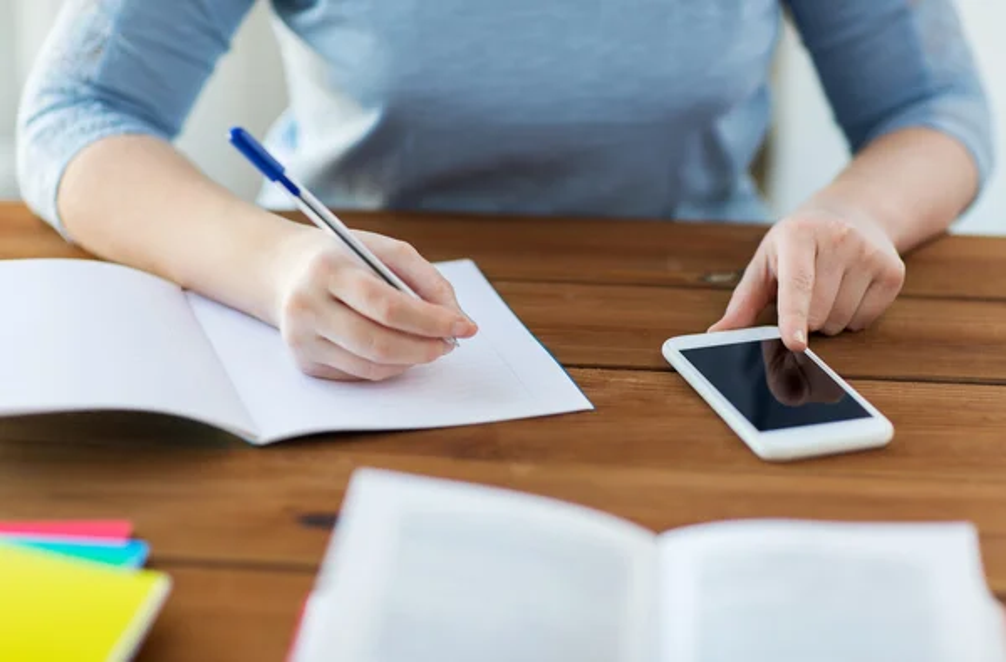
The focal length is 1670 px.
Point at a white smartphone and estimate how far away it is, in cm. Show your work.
Pixel: (777, 394)
Edges: (664, 342), (884, 444)
Size in the image = sqrt((884 - 664)^2 + (444 - 342)^2) = 242 px
Real size ≈ 10.2 cm
Depth = focal length * real size / size in the image = 1670 * 10.2 / 242 = 70.4 cm
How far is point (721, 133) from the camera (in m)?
1.017
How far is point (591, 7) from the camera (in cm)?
93.8
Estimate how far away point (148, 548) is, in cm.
60.4
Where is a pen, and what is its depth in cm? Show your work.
Pixel: (316, 208)
Edges: (230, 131), (456, 341)
Size in the image = sqrt((456 - 230)^2 + (341 - 131)^2) = 309 px
Real size ≈ 12.7 cm
Depth = focal length * real size / size in the image = 1670 * 12.7 / 309 = 68.6 cm
